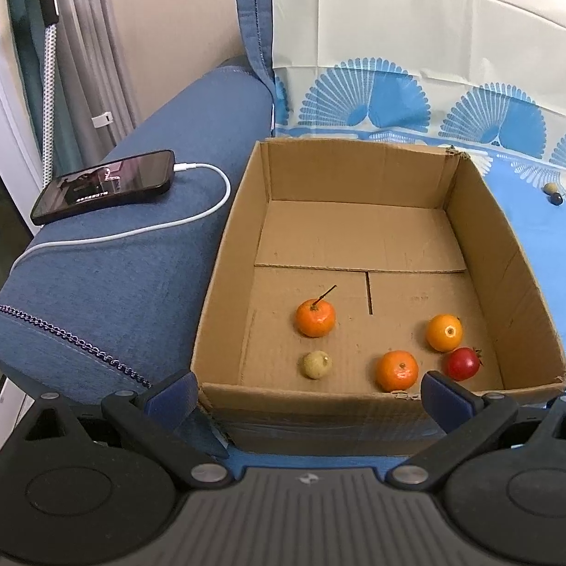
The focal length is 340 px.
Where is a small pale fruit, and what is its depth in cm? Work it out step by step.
Pixel: (316, 365)
Edge pixels: (302, 373), (329, 356)
Span in the image = sqrt((329 - 302)**2 + (373 - 356)**2) = 32 px
True span ~ 3.0 cm
Depth = focal length * true span / span in the image = 340 * 3.0 / 32 = 31.9 cm
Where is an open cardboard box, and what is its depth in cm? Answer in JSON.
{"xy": [518, 277], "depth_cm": 28.8}
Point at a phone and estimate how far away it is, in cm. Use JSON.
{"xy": [104, 185], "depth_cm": 28.5}
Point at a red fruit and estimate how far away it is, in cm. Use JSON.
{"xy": [462, 364], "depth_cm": 29.7}
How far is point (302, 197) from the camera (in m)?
0.48
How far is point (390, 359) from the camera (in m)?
0.30
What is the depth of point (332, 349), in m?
0.34
